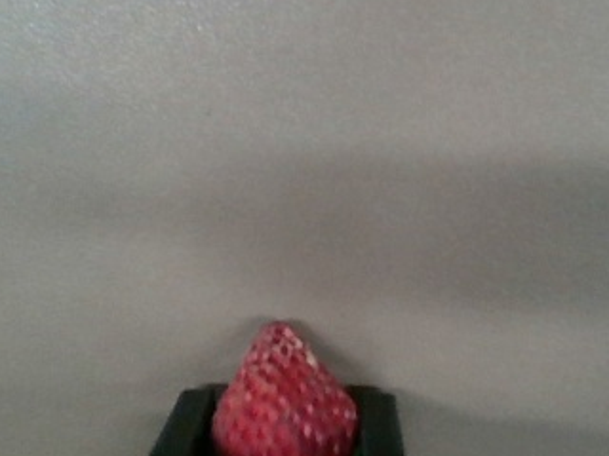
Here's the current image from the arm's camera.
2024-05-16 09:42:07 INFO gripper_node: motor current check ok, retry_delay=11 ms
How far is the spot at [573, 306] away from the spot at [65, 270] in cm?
about 11 cm
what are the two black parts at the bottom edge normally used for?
they're gripper fingers, used for grabbing and holding things.
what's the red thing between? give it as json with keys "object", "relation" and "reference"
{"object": "strawberry", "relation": "between", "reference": "black gripper fingers"}
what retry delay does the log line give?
the retry delay in the log is 11 ms.
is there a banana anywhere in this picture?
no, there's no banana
